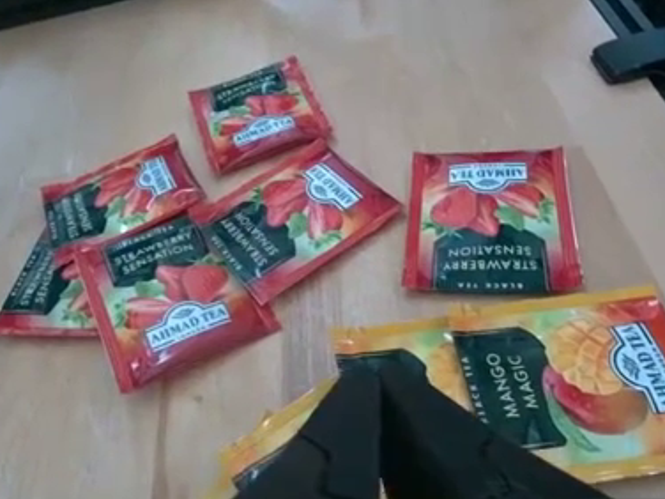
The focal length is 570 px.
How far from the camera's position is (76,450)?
20.4 cm

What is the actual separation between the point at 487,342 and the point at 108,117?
0.260m

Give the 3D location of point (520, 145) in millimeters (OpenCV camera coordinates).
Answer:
(85, -47, 264)

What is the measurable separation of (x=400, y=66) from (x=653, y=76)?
12.4 cm

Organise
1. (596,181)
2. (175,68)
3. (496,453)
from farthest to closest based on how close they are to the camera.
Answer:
(175,68), (596,181), (496,453)

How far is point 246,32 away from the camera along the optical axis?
371mm

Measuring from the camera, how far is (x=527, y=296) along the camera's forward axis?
0.213m

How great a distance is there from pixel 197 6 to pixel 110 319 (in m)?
0.271

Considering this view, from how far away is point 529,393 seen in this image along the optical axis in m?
0.178

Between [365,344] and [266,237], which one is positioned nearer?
[365,344]

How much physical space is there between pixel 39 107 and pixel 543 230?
311 mm

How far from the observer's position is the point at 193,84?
0.345 m

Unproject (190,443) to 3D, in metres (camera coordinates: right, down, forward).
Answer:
(-0.051, 0.069, 0.198)

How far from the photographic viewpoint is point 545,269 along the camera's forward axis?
21.6 cm

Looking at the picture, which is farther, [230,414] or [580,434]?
[230,414]

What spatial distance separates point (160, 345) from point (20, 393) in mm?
65

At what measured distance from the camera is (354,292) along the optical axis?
0.746 ft

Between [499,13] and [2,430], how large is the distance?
32.6 centimetres

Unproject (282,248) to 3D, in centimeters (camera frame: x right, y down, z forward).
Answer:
(-2.1, 0.0, 24.2)

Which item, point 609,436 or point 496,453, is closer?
point 496,453

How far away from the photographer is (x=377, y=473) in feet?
0.214

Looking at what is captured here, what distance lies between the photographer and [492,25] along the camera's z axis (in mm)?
328

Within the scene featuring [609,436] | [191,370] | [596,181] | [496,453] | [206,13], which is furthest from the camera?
[206,13]
